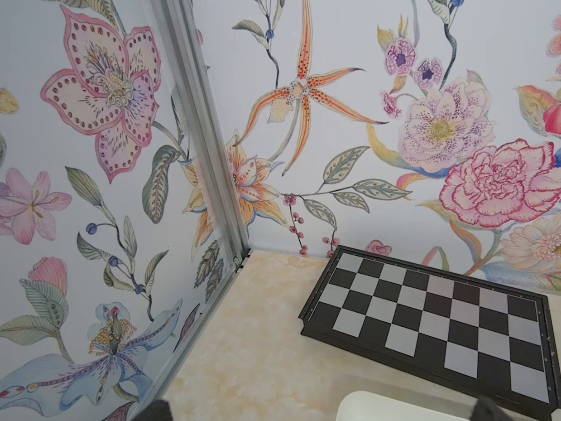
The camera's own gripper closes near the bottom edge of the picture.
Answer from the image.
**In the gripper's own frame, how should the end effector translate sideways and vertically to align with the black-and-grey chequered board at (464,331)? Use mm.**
right 182 millimeters, then down 183 millimeters

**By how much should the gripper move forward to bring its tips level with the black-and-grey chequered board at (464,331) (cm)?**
24.1 centimeters

